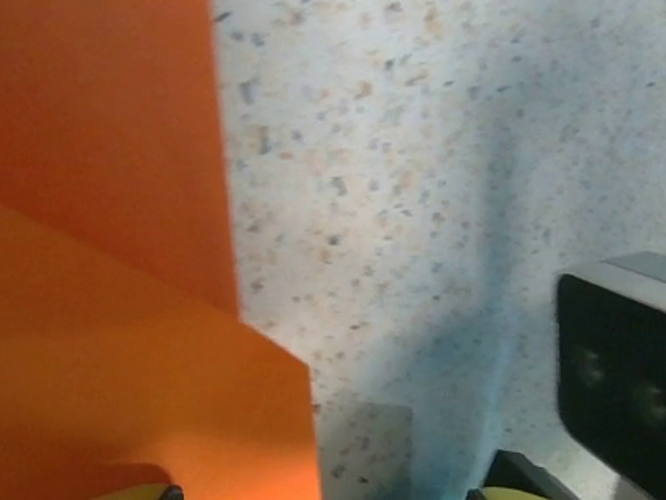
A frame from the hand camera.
Question: Estimate, in the real 3D scene, the distance from point (543, 327) to point (584, 258). [cm] No need to be exact.
Answer: 4 cm

Question: Is the distance from the camera to point (120, 489) greater than the distance to point (451, 405)?
1. Yes 2. No
Answer: 2

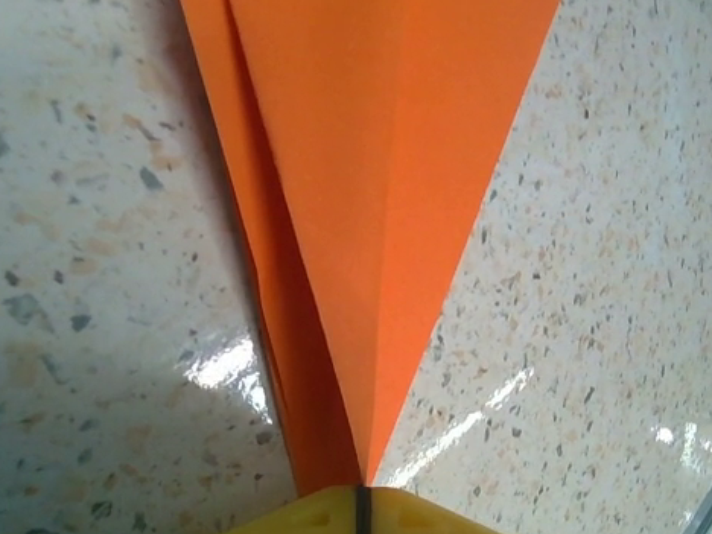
Question: Estimate, in the real 3D scene, the distance from point (70, 429) to point (397, 152).
1. 6 cm 2. 4 cm
Answer: 1

Question: Is the distance from the camera to point (358, 346) greater than the distance to point (104, 263)?
1. Yes 2. No
Answer: 1

